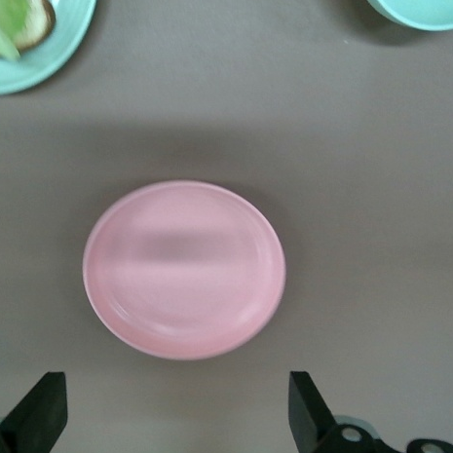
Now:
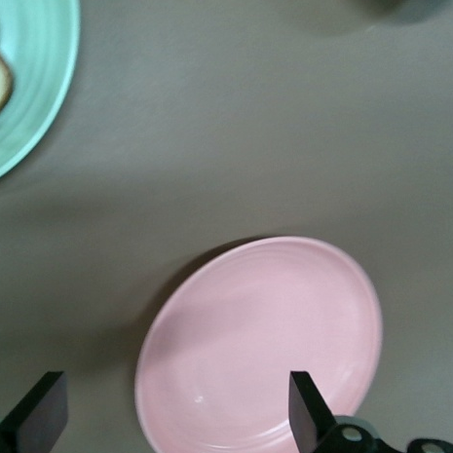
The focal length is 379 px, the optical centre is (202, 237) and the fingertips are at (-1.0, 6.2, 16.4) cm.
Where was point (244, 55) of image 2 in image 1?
[227, 40]
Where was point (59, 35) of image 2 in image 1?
out of view
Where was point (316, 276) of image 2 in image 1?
[246, 229]
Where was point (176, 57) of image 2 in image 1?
[173, 31]
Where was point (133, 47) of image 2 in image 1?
[143, 16]
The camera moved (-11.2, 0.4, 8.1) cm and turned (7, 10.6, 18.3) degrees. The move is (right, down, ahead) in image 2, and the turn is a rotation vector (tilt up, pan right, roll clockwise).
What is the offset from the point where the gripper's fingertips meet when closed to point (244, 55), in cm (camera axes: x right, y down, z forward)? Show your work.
Same point in image 1: (227, 40)
Lens distortion: small
Corrected for the turn = (227, 40) rotated by (-7, -10.6, -18.3) degrees = (104, 105)
Disparity in x = 104 − 244 = -140 px
Pixels from centre = 104 − 202 = -98 px
Depth = (focal length × move right − pixels from centre × move ahead) ÷ disparity = (379 × (-11.2) − (-98) × 8.1) ÷ (-140) = (-4244.8 − (-793.8)) ÷ (-140) = -3451 ÷ (-140) = 24.6 cm
Right of the camera = (x − centre x) × depth ÷ focal length = (244 − 202) × 24.6 ÷ 379 = 2.7 cm
Down from the camera = (y − centre y) × depth ÷ focal length = (55 − 237) × 24.6 ÷ 379 = -11.8 cm
Offset = (right, down, depth) − fingertips = (2.7, -11.8, 24.6) − (-1.0, 6.2, 16.4) = (3.7, -18.0, 8.2) cm
Between the fingers? no
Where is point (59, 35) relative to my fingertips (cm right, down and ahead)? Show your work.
Same point in image 1: out of view, so can't triangulate
Depth by eye ≈ 19.5 cm
Right of the camera = (x − centre x) × depth ÷ focal length = (59 − 202) × 19.5 ÷ 379 = -7.4 cm
Down from the camera = (y − centre y) × depth ÷ focal length = (35 − 237) × 19.5 ÷ 379 = -10.4 cm
Offset = (right, down, depth) − fingertips = (-7.4, -10.4, 19.5) − (-1.0, 6.2, 16.4) = (-6.4, -16.6, 3.1) cm
Between the fingers? no
